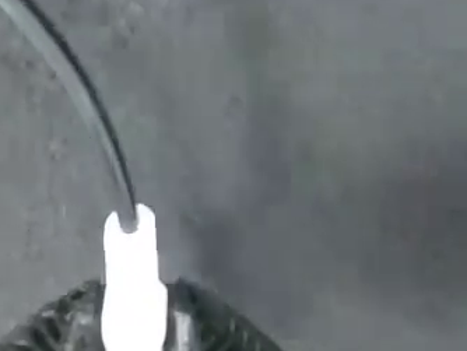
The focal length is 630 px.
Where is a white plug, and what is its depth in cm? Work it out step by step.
Location: (134, 313)
Edge pixels: (101, 325), (165, 325)
Span in pixels = 165 - 101 = 64 px
Actual span ~ 1.2 cm
Distance from the camera = focal length * actual span / span in pixels = 630 * 1.2 / 64 = 11.8 cm
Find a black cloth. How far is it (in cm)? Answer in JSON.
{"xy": [403, 102], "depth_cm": 10.5}
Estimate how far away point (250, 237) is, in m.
0.13
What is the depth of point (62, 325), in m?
0.11
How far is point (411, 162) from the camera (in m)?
0.11
